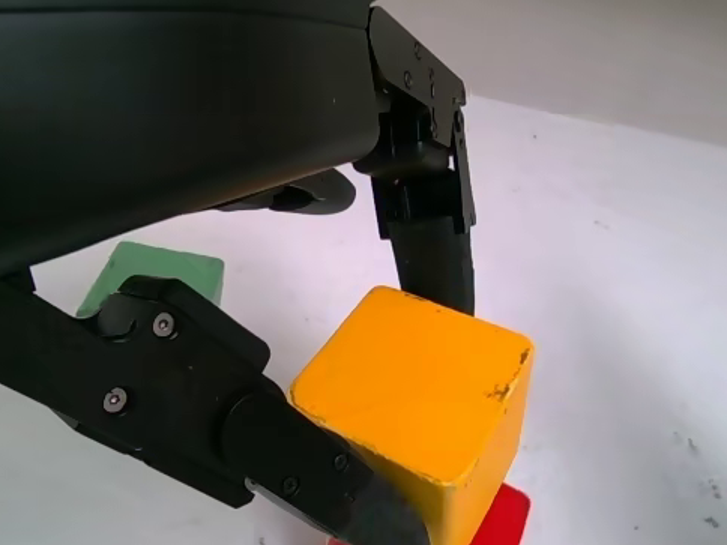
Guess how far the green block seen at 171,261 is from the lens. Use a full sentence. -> The green block seen at 171,261 lies at roughly 21.9 cm from the camera.
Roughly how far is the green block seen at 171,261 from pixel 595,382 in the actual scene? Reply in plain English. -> Straight-line distance, the green block seen at 171,261 to pixel 595,382: 22.6 cm.
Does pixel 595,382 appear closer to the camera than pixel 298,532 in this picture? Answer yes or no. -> no
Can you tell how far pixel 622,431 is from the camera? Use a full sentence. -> From the viewpoint of this photo, pixel 622,431 is 29.5 cm away.
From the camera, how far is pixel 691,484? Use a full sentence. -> In this image, the depth of pixel 691,484 is roughly 28.1 cm.
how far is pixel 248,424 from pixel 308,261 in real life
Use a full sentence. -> Going straight from pixel 308,261 to pixel 248,424 covers 22.3 cm.
